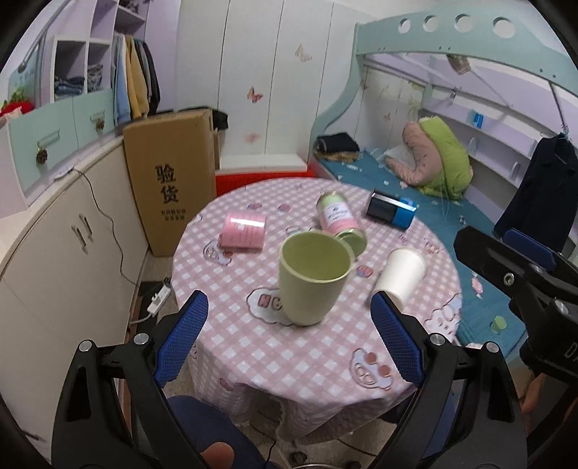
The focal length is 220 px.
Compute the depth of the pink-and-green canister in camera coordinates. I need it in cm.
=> Close to 36.4 cm.
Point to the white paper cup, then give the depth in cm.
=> x=399, y=276, 28.1 cm
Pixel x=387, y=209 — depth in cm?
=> I'd estimate 46.0 cm.
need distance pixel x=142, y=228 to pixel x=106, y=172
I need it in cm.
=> The distance is about 50.0 cm.
